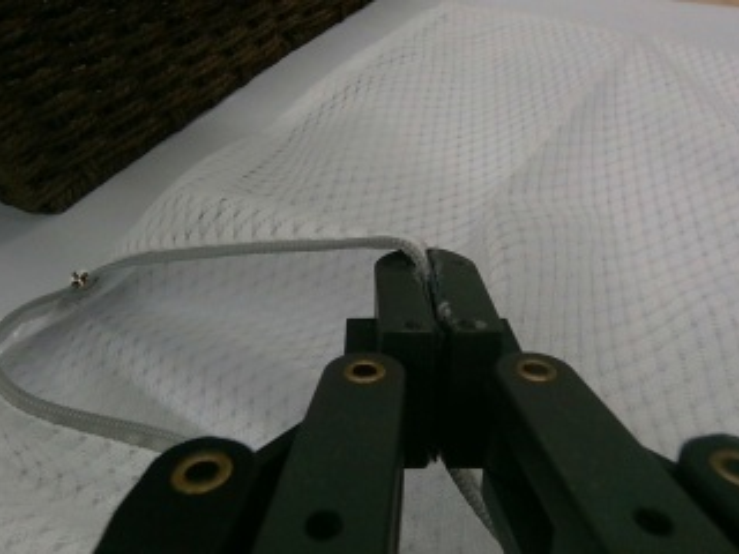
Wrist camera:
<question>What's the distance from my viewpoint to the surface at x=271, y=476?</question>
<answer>About 2.5in.</answer>
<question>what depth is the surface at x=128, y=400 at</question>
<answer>About 6.4in.</answer>
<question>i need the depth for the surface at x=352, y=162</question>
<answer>About 9.4in.</answer>
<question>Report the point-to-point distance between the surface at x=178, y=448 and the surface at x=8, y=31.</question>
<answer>About 8.6in.</answer>
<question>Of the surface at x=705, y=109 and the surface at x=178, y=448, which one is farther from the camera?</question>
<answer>The surface at x=705, y=109.</answer>
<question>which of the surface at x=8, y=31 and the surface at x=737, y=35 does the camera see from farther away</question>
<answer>The surface at x=737, y=35.</answer>
